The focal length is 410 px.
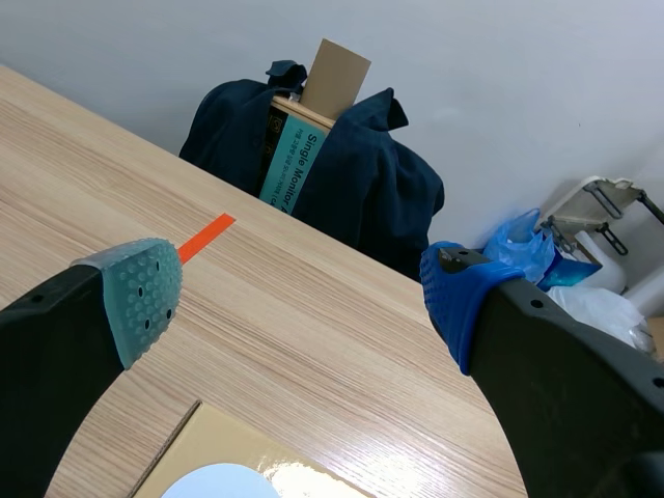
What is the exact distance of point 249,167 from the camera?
2.034 feet

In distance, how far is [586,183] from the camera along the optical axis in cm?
176.9

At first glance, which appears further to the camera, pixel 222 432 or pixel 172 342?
pixel 172 342

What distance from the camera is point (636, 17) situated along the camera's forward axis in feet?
4.277

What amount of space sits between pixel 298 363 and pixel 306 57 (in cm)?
83.4

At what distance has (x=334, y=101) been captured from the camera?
603 millimetres

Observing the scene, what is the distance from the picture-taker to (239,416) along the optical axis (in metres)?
0.347

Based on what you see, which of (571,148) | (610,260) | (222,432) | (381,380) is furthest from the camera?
(610,260)

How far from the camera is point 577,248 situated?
201.4cm

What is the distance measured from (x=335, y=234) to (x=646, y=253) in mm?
2181

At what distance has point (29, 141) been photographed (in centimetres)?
51.7

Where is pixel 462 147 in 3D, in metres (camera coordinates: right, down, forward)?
(0.441, -0.353, 1.442)

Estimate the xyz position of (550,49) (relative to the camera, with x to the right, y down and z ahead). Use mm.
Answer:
(674, -628, 1272)

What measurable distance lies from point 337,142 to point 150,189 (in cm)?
25.8

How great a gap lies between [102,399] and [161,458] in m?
0.141

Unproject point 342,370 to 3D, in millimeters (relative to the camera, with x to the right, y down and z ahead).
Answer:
(4, 128, 417)

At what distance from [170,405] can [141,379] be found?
3.5cm

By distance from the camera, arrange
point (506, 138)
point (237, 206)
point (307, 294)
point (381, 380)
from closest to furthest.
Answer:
point (381, 380)
point (307, 294)
point (237, 206)
point (506, 138)

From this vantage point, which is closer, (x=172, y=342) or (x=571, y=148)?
(x=172, y=342)

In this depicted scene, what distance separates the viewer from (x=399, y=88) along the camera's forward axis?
1171 millimetres

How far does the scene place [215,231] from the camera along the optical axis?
19.99 inches

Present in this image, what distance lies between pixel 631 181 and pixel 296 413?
2291 millimetres

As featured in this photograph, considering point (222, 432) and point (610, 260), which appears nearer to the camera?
point (222, 432)
